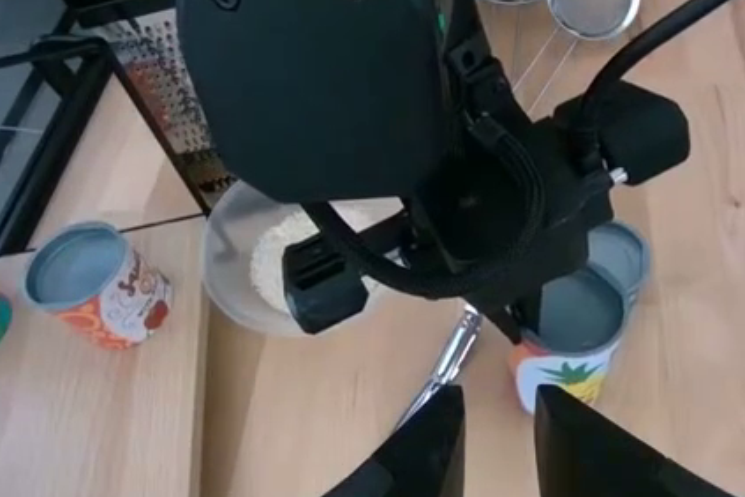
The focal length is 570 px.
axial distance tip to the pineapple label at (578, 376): 17.8cm
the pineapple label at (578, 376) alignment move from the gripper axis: 6.1cm to the right, then 8.4cm down
